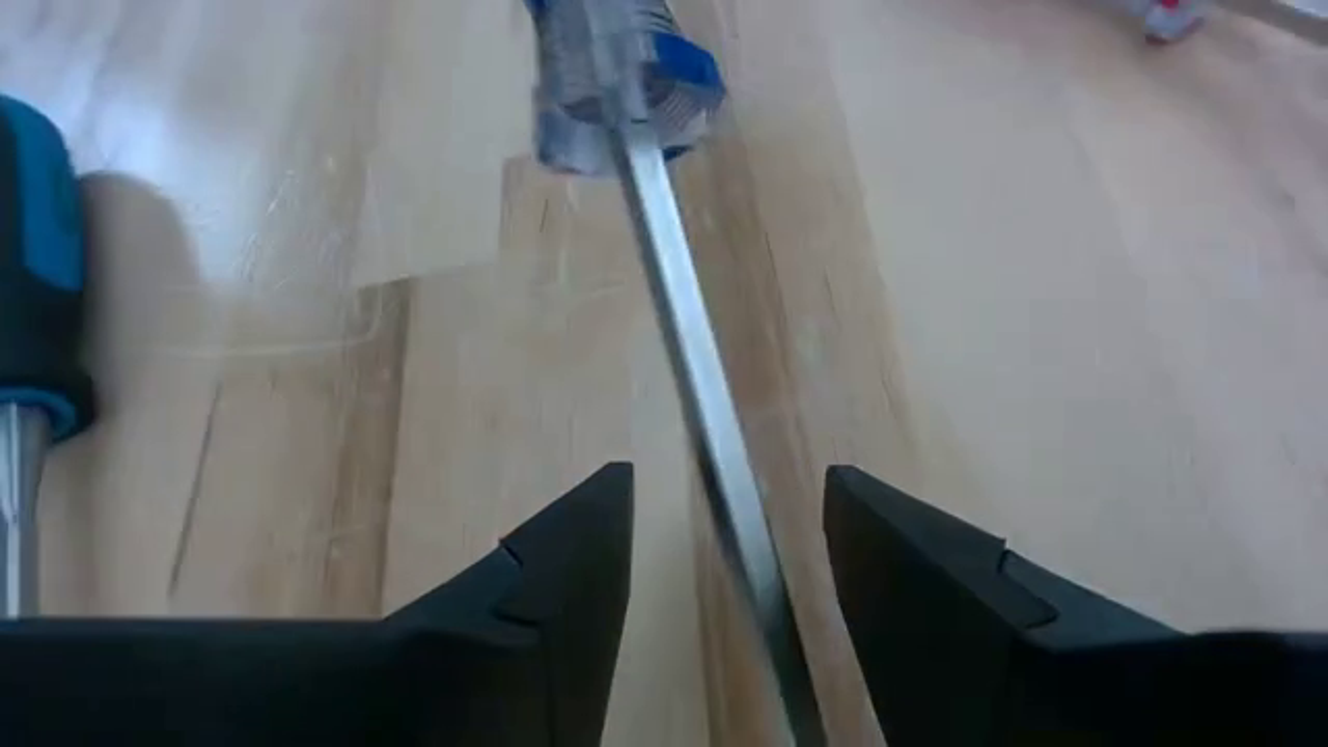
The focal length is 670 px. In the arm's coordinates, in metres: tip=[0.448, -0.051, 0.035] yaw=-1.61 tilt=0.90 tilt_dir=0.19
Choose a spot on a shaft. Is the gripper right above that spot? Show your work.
Shaft: at (739, 542)
Spot straight below the gripper: (754, 531)
Gap right in the picture: about -0.003 m
Gap up in the picture: about -0.002 m
Picture right, in the arm's axes = (cos(yaw), sin(yaw)) = (cos(-1.61), sin(-1.61)) = (-0.039, -0.999)
Picture up, in the arm's axes = (-sin(yaw), cos(yaw)) = (0.999, -0.039)
Move = gap right * picture right + gap up * picture up = -0.003 * (-0.039, -0.999) + (-0.002) * (0.999, -0.039) = (-0.002, 0.003) m
New position = tip + move = (0.448, -0.051) + (-0.002, 0.003) = (0.446, -0.048) m
Length of the move = sqrt((-0.002)^2 + 0.003^2) = 0.004 m
Lined up (within 0.02 m)? 0.004 < 0.02, so yes
